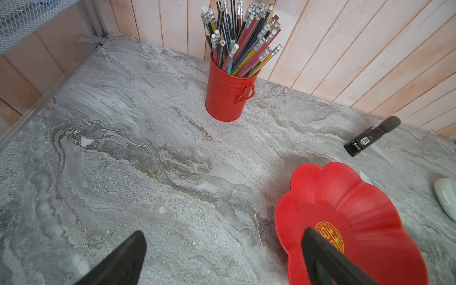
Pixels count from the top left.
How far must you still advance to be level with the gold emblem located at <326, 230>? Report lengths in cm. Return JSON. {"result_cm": 14}
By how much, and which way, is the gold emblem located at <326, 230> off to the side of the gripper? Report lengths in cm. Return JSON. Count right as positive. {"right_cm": 20}
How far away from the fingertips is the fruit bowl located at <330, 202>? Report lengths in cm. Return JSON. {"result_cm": 32}
